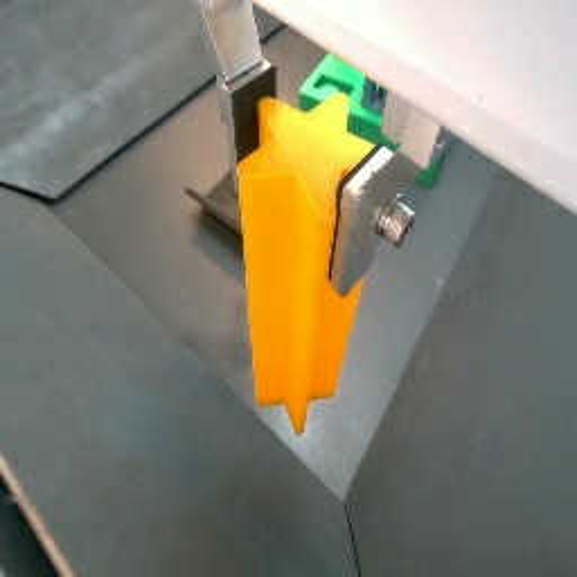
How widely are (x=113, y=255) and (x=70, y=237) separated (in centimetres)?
5.7

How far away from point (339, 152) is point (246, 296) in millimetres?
317

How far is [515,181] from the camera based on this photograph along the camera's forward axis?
1.566 ft

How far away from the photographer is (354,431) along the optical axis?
35.8 centimetres

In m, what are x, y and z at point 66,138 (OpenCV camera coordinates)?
(-0.326, -0.170, 0.528)

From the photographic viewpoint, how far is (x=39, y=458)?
21.0 cm

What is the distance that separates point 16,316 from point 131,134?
356mm

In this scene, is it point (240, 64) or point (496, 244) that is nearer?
point (240, 64)

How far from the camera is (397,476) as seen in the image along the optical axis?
29.5 cm

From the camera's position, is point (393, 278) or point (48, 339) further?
point (393, 278)

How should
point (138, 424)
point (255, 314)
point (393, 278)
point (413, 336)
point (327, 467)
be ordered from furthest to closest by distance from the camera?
point (393, 278) > point (413, 336) > point (327, 467) > point (138, 424) > point (255, 314)

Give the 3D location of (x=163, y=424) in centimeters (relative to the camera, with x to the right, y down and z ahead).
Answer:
(-9.5, 8.2, 28.1)

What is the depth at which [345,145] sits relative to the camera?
0.434 feet

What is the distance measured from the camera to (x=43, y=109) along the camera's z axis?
51.5cm

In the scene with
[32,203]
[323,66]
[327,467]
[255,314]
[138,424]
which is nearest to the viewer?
[255,314]

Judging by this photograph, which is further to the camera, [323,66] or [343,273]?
[323,66]

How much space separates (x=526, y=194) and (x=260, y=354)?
1.380 ft

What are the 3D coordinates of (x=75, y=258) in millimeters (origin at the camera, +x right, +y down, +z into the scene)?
(-250, -28, 424)

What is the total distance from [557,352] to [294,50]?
635 millimetres

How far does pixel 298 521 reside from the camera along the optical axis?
0.272 metres

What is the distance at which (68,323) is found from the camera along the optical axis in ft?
1.056

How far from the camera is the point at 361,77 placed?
0.577 meters

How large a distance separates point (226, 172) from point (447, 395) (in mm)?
391
